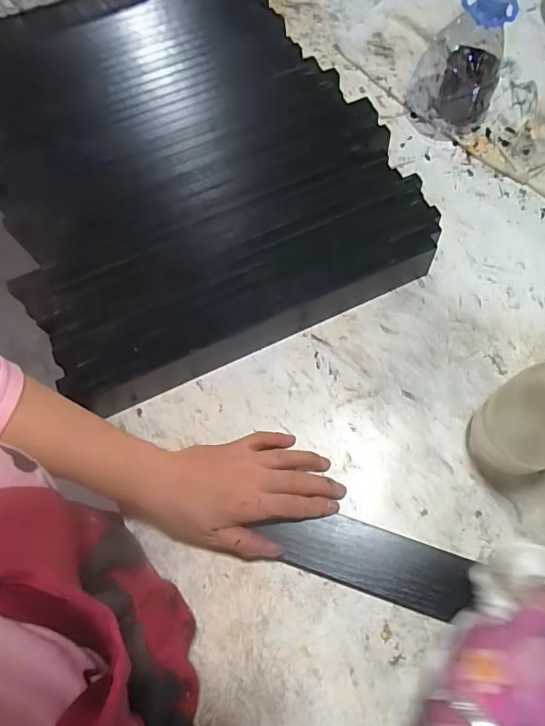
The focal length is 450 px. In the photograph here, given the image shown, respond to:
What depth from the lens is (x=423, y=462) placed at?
412 mm

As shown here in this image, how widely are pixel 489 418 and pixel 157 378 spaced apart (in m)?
0.319

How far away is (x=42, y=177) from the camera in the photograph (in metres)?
0.543

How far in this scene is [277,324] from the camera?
0.445 m

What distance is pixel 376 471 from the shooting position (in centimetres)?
41.4

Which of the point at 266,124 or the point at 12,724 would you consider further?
the point at 266,124

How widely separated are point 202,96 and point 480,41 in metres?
0.330

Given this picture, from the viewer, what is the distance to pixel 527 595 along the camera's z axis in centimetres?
30.5

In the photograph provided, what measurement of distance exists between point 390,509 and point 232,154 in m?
0.413

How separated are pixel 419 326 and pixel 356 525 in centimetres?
21.4

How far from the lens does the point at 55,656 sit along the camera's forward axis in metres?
0.209

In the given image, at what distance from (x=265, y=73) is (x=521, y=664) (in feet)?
2.066

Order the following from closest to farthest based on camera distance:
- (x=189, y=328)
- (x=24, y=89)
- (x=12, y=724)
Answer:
(x=12, y=724)
(x=189, y=328)
(x=24, y=89)

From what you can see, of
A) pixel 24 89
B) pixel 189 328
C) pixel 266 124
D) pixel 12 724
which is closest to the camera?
pixel 12 724

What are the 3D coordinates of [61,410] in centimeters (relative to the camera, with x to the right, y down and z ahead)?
(-16.1, 3.8, 37.5)

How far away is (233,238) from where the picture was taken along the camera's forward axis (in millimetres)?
480

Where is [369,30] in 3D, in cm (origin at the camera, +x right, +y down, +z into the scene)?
(14.4, -47.5, 64.7)

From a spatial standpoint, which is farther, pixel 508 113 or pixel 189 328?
pixel 508 113

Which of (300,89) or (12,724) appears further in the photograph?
(300,89)

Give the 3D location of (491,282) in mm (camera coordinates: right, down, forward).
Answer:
(244, -89, 474)

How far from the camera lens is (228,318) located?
43.2 cm

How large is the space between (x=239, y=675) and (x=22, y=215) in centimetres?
49.4

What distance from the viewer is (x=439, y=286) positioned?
1.566 ft
